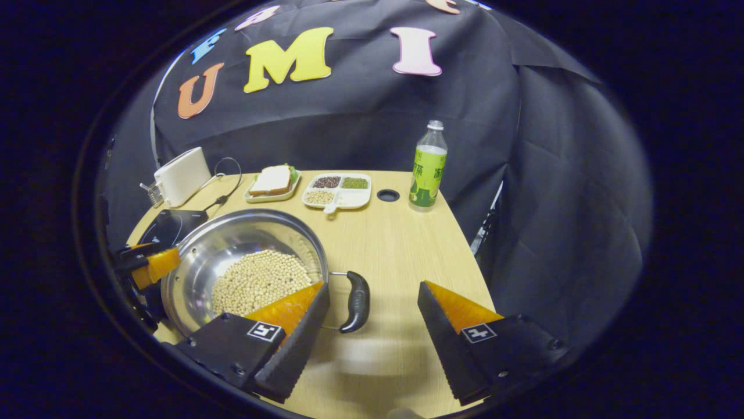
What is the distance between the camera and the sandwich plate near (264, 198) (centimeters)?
40.8 centimeters
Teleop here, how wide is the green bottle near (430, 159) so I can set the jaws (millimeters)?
58 millimeters
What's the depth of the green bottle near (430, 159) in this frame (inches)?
12.5 inches
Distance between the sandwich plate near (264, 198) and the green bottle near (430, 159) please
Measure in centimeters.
39.3 centimeters
